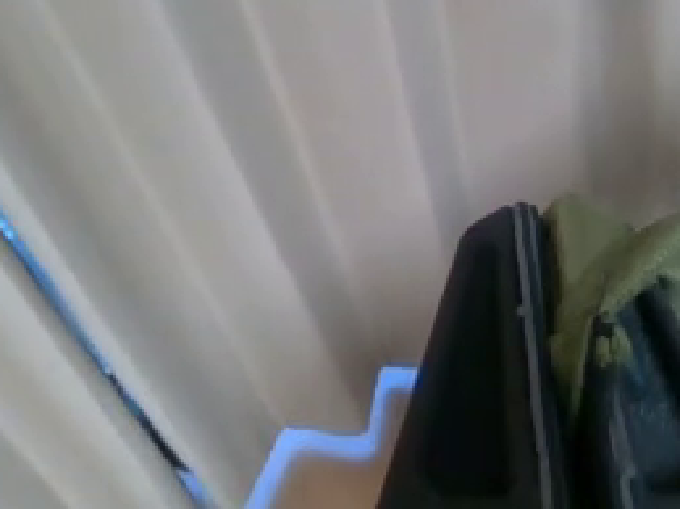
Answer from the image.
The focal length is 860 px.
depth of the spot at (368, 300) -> From where the picture was taken, the spot at (368, 300) is about 1.088 m away.
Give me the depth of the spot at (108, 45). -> The distance from the camera to the spot at (108, 45) comes out to 0.748 m.
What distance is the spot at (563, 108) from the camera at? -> The spot at (563, 108) has a depth from the camera of 0.994 m.
